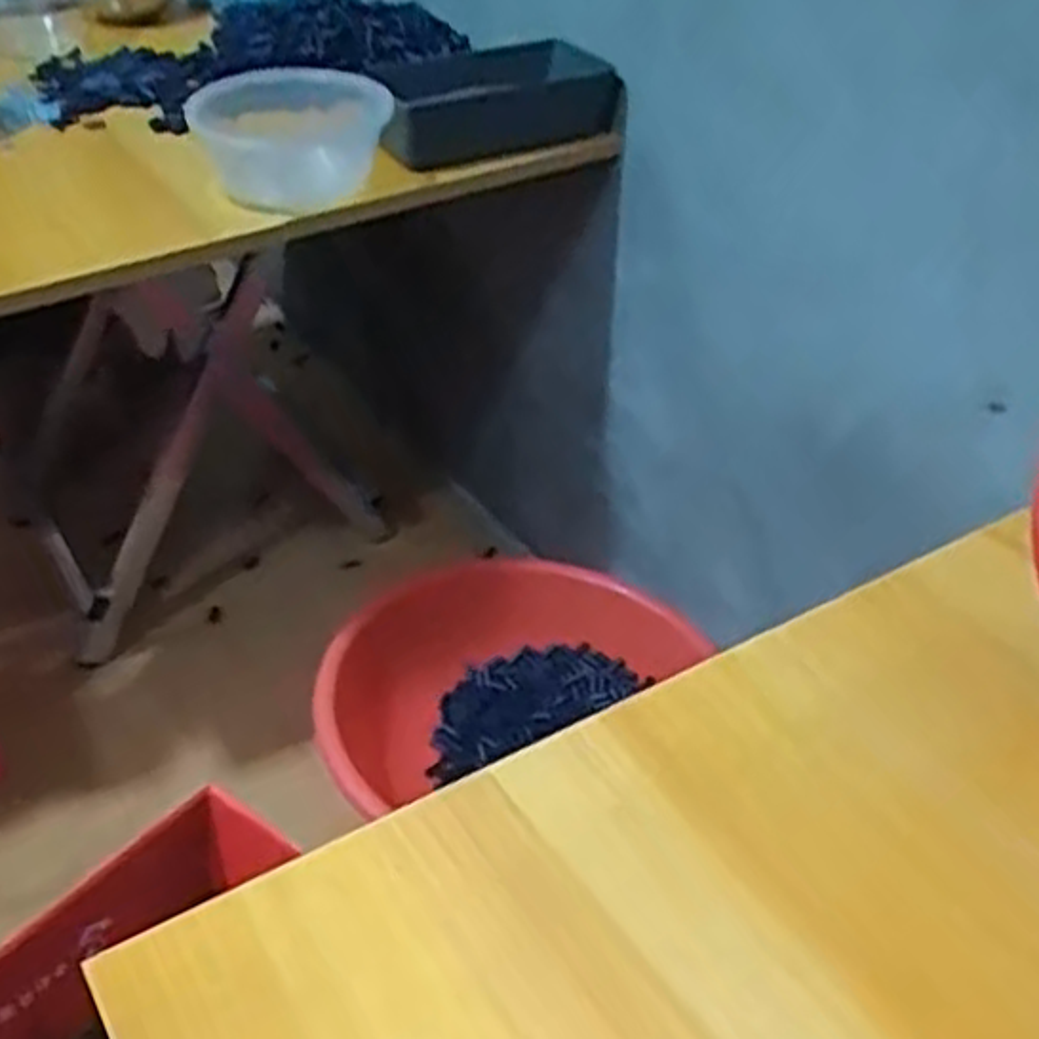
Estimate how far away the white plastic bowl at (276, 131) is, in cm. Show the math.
Edge pixels: (184, 116), (392, 116)
Physical size ≈ 15.4 cm
Size in pixels = 392 - 184 = 208 px
Focal length ≈ 1160 px
Distance from the camera = focal length * physical size / size in pixels = 1160 * 15.4 / 208 = 85.9 cm
